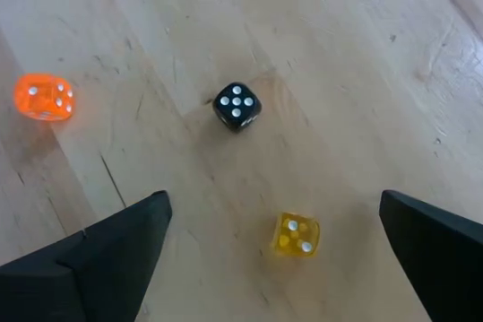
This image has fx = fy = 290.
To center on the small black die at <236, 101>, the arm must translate left.
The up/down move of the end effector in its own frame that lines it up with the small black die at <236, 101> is 1.5 inches up.
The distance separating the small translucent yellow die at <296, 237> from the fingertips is 0.5 inches.
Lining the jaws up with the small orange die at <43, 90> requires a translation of 3.4 inches left and 1.7 inches up.
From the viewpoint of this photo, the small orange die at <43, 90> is 4.1 inches away.
